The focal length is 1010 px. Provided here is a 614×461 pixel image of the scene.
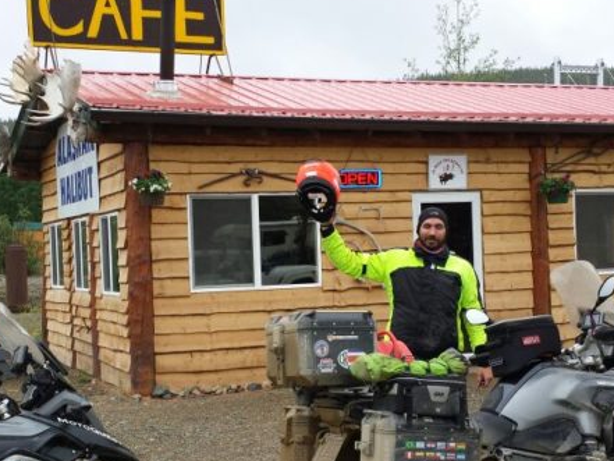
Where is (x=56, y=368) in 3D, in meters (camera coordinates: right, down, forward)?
(-0.95, 0.52, 3.80)

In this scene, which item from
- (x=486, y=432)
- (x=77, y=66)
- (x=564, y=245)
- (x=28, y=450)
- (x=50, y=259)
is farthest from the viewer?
(x=50, y=259)

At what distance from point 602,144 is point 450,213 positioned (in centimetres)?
222

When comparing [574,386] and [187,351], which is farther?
[187,351]

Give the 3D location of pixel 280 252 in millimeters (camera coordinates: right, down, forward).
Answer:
(-288, 242, 10971)

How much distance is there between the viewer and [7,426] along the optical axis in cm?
367

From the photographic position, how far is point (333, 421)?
4.30 metres

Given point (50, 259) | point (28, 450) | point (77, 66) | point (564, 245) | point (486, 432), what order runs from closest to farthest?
point (28, 450) → point (486, 432) → point (77, 66) → point (564, 245) → point (50, 259)

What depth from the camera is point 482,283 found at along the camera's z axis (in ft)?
38.3

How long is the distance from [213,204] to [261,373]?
1883 mm

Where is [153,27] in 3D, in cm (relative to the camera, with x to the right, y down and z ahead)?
(-220, -291, 1448)

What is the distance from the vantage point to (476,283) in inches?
214

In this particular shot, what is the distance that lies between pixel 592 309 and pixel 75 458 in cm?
264

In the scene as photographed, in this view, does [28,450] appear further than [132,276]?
No

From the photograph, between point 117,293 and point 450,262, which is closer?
point 450,262

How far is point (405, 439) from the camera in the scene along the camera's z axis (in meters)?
3.95

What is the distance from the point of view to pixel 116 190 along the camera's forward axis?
35.4ft

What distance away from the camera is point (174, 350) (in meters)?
10.4

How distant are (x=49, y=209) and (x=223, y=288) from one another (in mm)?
5314

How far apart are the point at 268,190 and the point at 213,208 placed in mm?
617

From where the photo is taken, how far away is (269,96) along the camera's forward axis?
39.5 ft

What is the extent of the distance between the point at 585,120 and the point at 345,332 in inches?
337

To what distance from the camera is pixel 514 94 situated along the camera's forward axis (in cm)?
1509
